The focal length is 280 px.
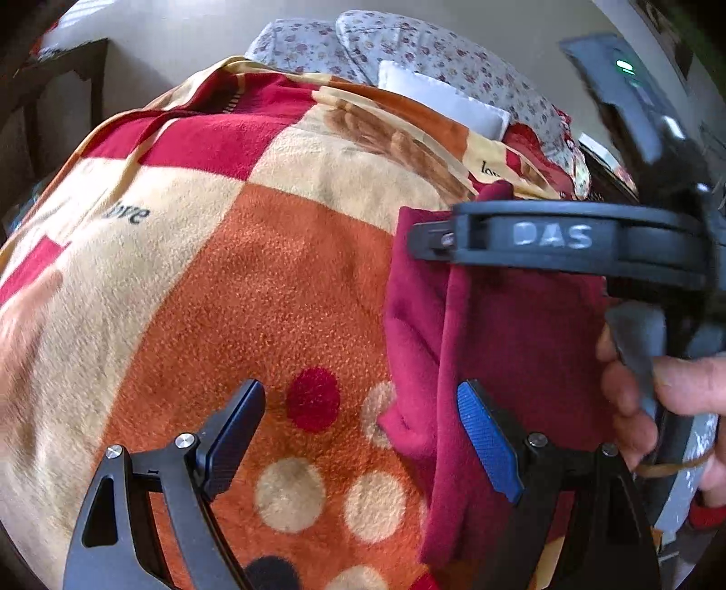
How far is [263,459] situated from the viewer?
104mm

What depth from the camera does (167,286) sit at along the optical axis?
0.389ft

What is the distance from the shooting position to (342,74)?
56.5 cm

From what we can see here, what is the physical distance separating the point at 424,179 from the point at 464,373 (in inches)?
6.73

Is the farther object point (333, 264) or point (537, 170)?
point (537, 170)

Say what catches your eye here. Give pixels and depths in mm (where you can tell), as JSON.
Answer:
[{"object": "patterned blanket", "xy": [254, 282], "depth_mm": 144}, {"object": "black tool marked DAS", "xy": [553, 236], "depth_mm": 62}, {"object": "dark red fleece garment", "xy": [521, 344]}]

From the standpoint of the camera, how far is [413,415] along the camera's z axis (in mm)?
122

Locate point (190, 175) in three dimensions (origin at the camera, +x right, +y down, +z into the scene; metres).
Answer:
(-0.124, -0.094, 0.159)

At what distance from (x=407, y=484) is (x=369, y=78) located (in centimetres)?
85.3

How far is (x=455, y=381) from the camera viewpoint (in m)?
0.119

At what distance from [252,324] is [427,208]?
148 mm

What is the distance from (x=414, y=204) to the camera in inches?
7.69

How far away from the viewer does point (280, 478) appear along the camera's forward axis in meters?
0.102

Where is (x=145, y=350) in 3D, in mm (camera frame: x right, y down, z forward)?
(-100, 21, 99)

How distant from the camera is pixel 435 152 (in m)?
0.321

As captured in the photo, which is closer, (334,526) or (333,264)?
(334,526)

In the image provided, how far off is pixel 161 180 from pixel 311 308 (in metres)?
0.154

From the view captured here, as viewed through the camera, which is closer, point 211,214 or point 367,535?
point 367,535
